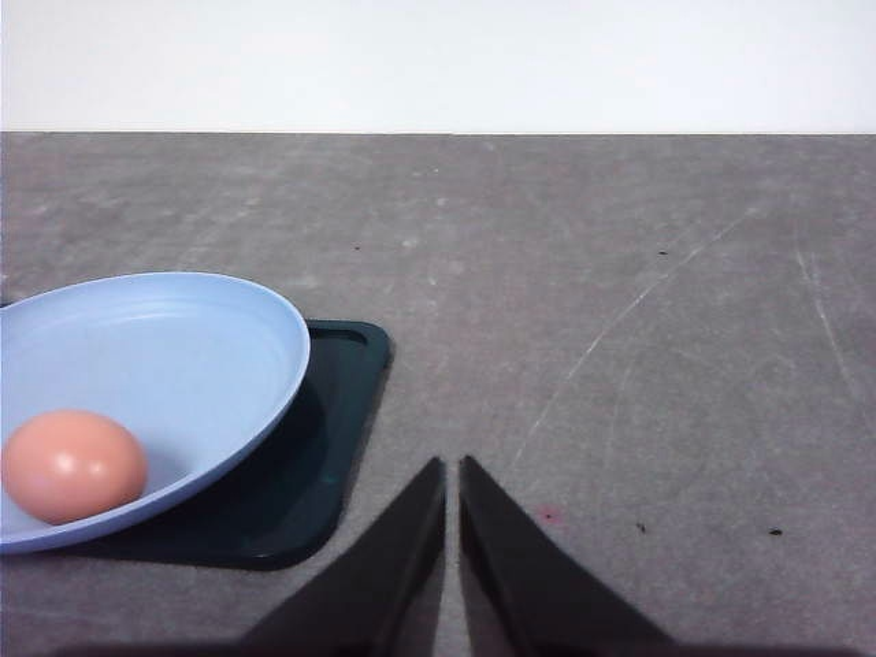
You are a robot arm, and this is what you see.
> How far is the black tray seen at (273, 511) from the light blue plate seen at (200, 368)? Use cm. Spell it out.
eleven centimetres
